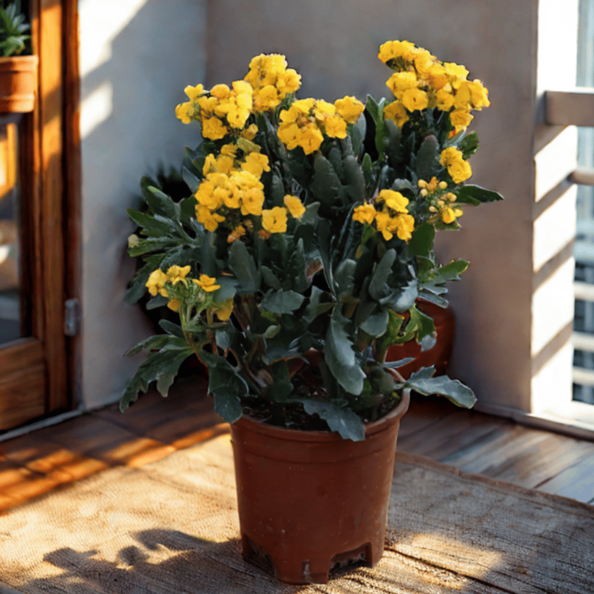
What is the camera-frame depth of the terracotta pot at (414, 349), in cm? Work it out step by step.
Edge pixels: (418, 299), (418, 370)
Physical size parallel to the image plane ≈ 26.4 cm
Apparent size = 370 - 299 = 71 px
Focal length ≈ 820 px
Distance = focal length * physical size / apparent size = 820 * 26.4 / 71 = 304.9 cm
